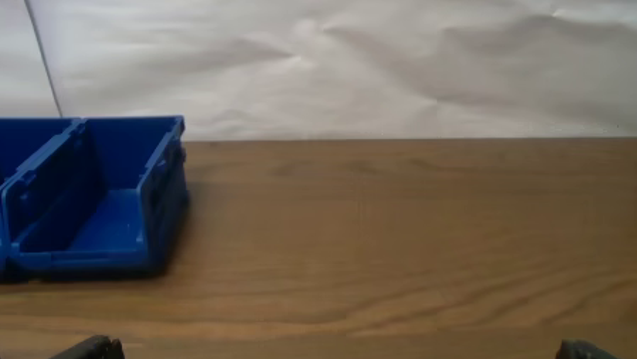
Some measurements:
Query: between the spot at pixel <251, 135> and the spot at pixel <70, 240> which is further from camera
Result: The spot at pixel <251, 135>
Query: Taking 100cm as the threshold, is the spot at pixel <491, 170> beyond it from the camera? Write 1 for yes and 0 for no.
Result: 0
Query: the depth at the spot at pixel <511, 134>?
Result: 63.3cm
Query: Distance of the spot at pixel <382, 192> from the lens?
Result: 50.3cm
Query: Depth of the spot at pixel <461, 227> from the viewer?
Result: 44.3cm
